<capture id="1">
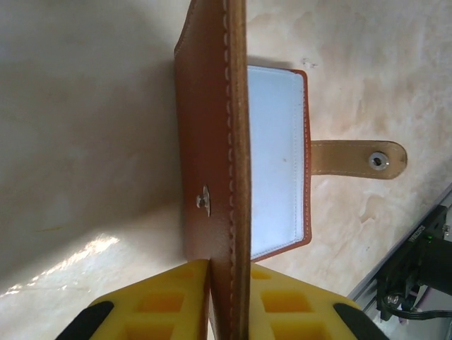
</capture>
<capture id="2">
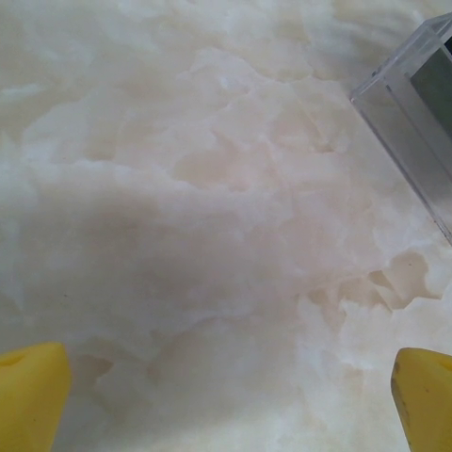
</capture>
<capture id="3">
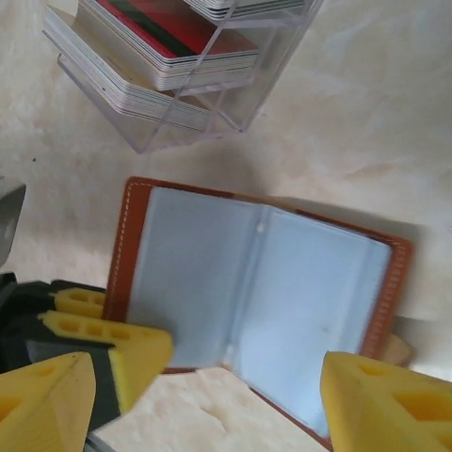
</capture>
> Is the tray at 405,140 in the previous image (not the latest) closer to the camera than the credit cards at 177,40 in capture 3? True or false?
False.
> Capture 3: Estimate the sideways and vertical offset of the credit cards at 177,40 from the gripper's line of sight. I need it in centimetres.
Left by 1.3 centimetres and up by 7.7 centimetres.
